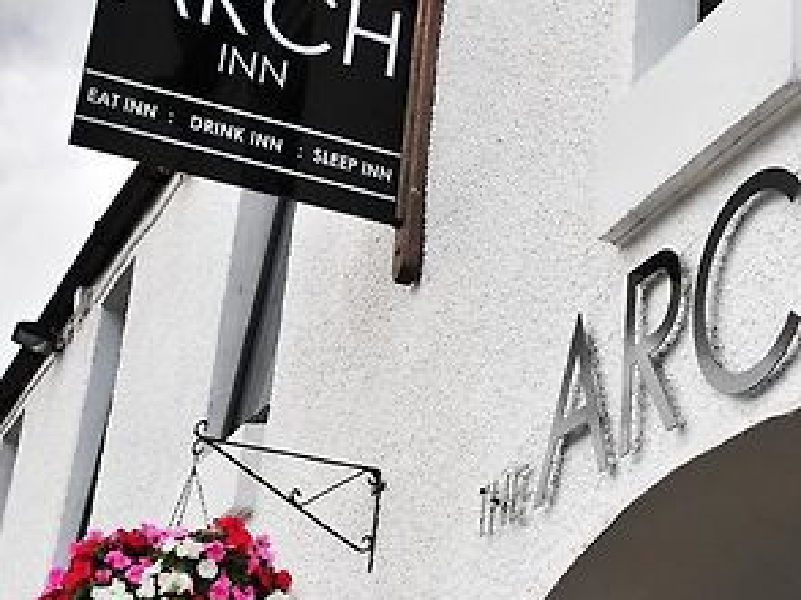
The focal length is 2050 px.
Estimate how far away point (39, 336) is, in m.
12.58
